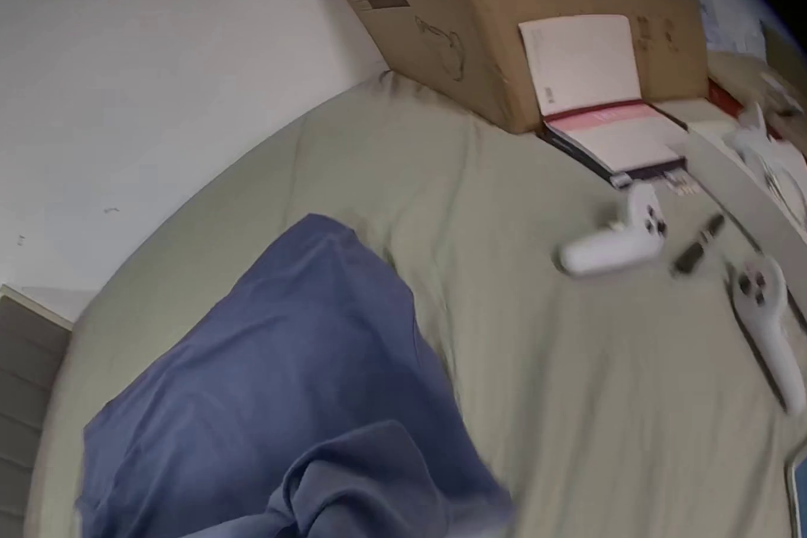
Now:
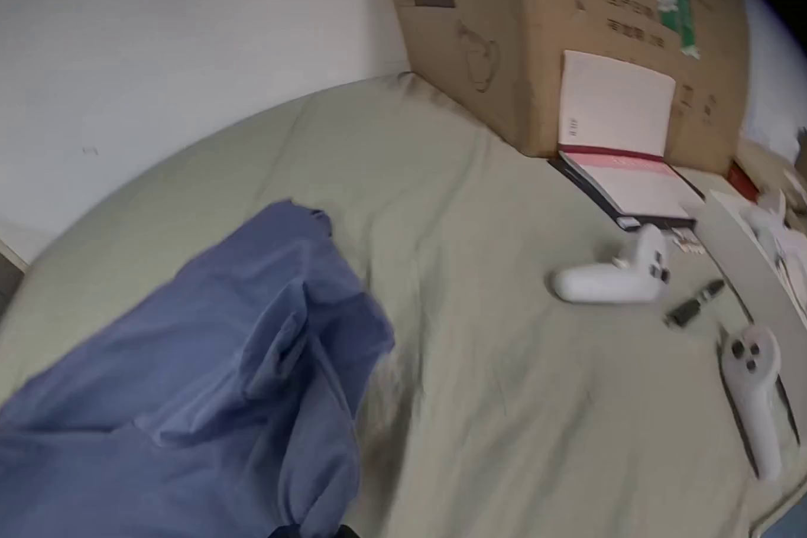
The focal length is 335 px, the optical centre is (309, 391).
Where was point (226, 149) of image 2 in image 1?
[237, 183]
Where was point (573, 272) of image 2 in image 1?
[575, 246]
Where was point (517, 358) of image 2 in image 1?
[537, 337]
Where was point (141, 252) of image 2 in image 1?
[184, 296]
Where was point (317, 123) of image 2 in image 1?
[316, 142]
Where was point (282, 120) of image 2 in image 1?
[283, 144]
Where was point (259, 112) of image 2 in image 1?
[259, 139]
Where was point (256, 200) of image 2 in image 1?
[280, 231]
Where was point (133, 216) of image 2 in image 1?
[166, 262]
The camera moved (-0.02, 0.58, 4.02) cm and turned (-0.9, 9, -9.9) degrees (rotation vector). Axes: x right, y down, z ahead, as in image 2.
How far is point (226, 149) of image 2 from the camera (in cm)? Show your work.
Match in image 1: (237, 183)
Lens distortion: too large to triangulate
Estimated depth ≈ 59.6 cm
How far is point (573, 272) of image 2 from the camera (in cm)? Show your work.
Match in image 1: (575, 246)
Lens distortion: too large to triangulate
Estimated depth ≈ 20.4 cm
